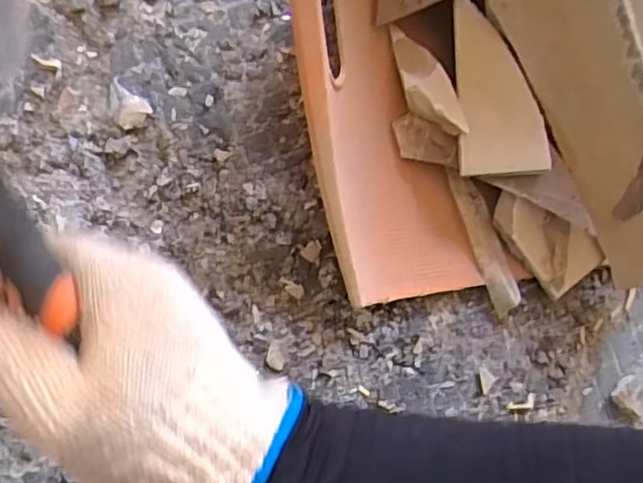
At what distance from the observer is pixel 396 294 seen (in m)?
0.441

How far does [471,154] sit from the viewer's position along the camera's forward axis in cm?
41.8

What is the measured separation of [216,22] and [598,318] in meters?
0.356

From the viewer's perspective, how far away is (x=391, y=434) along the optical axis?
0.242 m

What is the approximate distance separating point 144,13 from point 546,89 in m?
0.275

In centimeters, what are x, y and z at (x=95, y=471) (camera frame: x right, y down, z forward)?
(-7.9, 8.1, 21.8)

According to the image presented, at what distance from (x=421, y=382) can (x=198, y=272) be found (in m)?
0.183

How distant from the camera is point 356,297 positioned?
42.6cm

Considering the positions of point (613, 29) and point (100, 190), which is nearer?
point (613, 29)

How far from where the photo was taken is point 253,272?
444 millimetres

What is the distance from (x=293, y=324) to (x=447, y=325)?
115mm

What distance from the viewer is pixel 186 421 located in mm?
223

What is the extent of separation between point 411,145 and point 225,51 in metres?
0.146

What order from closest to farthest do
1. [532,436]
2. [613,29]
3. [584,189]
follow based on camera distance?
[532,436]
[613,29]
[584,189]

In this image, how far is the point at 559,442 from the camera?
0.244m

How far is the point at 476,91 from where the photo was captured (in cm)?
41.5

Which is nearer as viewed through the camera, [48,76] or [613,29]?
[613,29]

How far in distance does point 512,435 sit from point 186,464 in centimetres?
12.6

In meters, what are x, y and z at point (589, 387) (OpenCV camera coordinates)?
(0.205, 0.111, 0.476)

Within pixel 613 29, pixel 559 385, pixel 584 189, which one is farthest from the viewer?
pixel 559 385

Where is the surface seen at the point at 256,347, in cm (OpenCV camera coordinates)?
(-4.7, 7.6, 44.7)

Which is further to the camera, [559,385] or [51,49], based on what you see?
[559,385]

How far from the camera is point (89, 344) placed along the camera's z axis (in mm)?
225
